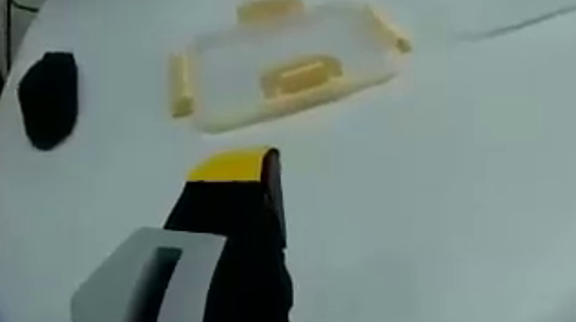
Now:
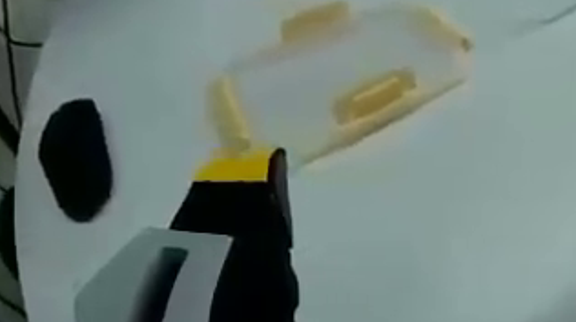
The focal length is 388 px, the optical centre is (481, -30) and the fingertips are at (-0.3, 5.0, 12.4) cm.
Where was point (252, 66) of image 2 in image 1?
[213, 44]
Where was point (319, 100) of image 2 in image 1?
[259, 77]
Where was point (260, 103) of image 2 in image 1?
[209, 73]
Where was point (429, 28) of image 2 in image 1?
[369, 27]
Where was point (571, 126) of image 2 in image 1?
[488, 131]
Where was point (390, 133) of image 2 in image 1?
[317, 113]
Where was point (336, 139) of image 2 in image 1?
[264, 110]
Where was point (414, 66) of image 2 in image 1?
[341, 55]
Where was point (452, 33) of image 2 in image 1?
[390, 34]
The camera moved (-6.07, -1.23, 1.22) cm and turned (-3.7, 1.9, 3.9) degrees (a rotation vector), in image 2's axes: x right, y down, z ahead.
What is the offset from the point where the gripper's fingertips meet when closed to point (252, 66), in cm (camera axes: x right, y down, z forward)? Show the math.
Same point in image 1: (213, 44)
Lens distortion: too large to triangulate
Depth ≈ 25.8 cm
Right of the camera ≈ -17.9 cm
Down from the camera ≈ 7.5 cm
Offset = (right, down, depth) − fingertips = (-17.9, 7.5, 25.8) − (-0.3, 5.0, 12.4) = (-17.6, 2.5, 13.4) cm
Between the fingers? no
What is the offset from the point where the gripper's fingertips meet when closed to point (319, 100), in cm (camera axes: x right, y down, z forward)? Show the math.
Same point in image 1: (259, 77)
Lens distortion: too large to triangulate
Depth ≈ 24.2 cm
Right of the camera ≈ -11.3 cm
Down from the camera ≈ 9.1 cm
Offset = (right, down, depth) − fingertips = (-11.3, 9.1, 24.2) − (-0.3, 5.0, 12.4) = (-11.0, 4.1, 11.8) cm
Between the fingers? no
